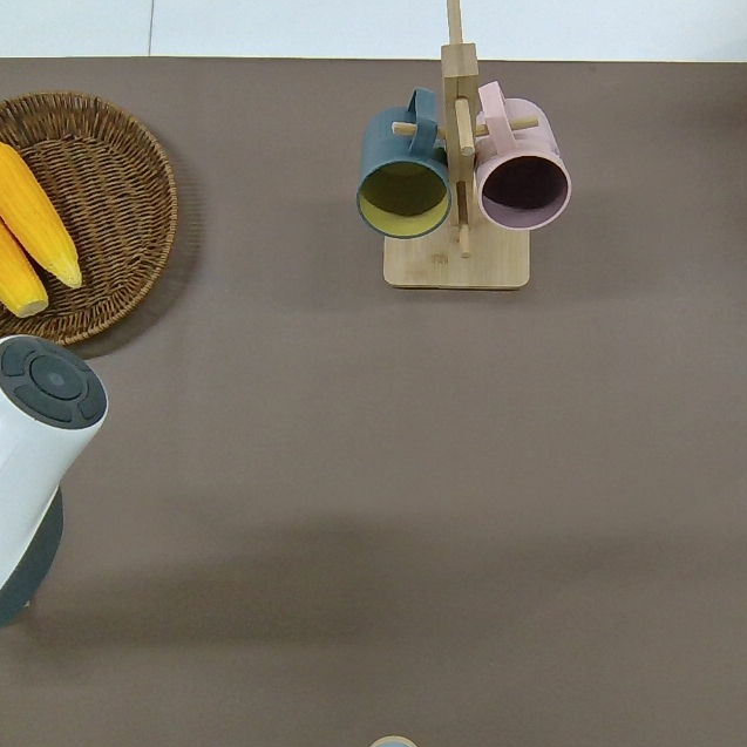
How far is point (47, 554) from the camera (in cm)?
47.0
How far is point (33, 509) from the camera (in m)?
0.456
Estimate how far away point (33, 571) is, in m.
0.455
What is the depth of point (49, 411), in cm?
45.8
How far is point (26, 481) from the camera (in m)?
0.450
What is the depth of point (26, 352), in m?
0.470
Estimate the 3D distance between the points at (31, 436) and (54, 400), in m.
0.024
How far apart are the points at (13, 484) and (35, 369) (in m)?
0.067
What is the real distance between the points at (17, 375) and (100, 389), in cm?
5.2
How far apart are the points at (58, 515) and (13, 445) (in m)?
0.062
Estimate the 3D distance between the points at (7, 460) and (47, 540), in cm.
5.7
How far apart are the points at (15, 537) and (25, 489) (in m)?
0.026
